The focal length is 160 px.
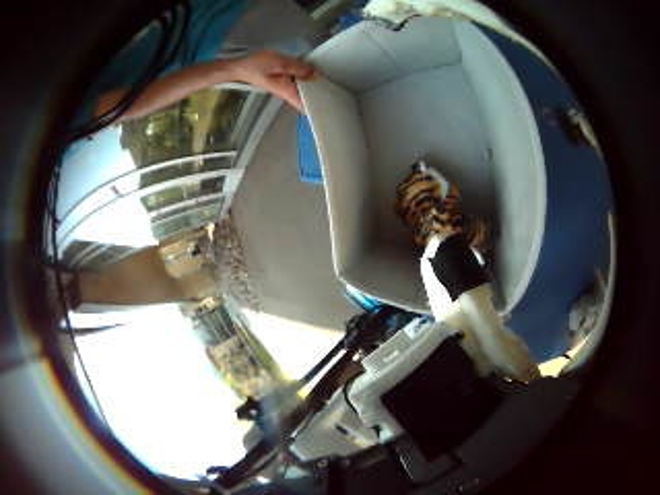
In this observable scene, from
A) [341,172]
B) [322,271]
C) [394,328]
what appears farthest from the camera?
[322,271]

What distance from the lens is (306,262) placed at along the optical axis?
2.064 metres

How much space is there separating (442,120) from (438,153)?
5.7 cm

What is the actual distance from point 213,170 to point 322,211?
2.185m

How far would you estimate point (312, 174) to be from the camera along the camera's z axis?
82.7 centimetres

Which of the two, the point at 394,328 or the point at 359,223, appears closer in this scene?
the point at 359,223

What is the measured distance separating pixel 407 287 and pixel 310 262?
1.853 m

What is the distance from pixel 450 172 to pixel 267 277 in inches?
140.27

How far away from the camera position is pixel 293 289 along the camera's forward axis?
259.4 cm

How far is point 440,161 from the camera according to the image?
20.2 cm

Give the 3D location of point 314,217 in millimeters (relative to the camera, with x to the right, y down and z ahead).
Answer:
(-147, -269, 1663)

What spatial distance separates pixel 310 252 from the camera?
1.918m

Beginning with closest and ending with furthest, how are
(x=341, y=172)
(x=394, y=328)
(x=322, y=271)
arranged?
(x=341, y=172)
(x=394, y=328)
(x=322, y=271)

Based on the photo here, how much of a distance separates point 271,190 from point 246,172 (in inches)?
36.35

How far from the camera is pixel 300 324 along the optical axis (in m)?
2.966

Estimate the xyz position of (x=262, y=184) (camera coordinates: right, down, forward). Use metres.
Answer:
(-0.983, -0.878, 2.191)

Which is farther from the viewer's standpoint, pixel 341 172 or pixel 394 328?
pixel 394 328

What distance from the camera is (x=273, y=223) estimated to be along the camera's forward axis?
91.65 inches

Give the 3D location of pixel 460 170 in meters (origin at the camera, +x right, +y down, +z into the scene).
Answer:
(0.208, -0.114, 0.185)

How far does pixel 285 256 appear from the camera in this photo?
7.842ft

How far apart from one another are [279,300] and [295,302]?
766mm

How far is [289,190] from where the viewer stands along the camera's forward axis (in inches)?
70.80
